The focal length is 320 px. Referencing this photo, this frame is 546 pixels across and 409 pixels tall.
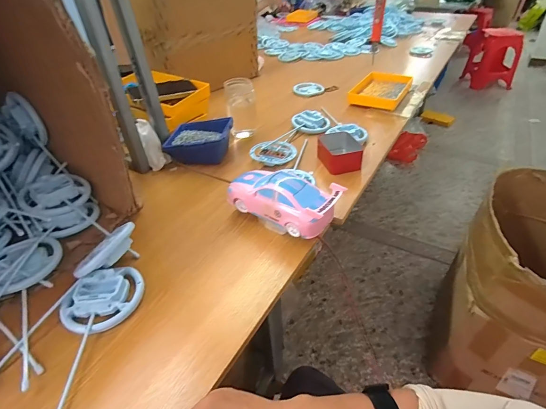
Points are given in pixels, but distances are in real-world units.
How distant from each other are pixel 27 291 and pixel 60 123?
0.293 meters

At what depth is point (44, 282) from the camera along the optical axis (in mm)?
492

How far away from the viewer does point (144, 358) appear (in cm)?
41.4

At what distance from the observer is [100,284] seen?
0.468 metres

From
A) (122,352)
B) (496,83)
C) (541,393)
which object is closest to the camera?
(122,352)

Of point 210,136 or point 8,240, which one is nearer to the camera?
point 8,240

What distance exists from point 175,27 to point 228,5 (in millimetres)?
180

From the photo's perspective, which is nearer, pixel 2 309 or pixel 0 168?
pixel 2 309

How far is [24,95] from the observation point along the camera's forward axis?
0.590 meters

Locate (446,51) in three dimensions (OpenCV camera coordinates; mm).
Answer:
(743, -653, 1302)

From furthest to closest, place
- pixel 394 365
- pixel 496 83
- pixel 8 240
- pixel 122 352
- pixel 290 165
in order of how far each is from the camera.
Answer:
pixel 496 83 → pixel 394 365 → pixel 290 165 → pixel 8 240 → pixel 122 352

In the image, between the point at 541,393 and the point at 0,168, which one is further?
the point at 541,393

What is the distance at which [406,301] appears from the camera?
1.251 m

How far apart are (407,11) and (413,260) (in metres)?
1.406

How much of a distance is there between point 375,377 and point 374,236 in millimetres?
668

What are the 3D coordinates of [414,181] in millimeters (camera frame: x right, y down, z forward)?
(760, -123, 1656)

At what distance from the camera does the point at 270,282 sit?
474 mm

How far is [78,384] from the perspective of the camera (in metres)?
0.390

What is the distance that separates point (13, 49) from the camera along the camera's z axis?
0.522 meters

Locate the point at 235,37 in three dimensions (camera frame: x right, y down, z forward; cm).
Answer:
(-12.0, -54.1, 103.1)

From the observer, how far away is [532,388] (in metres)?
0.795

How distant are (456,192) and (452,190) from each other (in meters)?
0.018

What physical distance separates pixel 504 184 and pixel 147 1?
46.22 inches
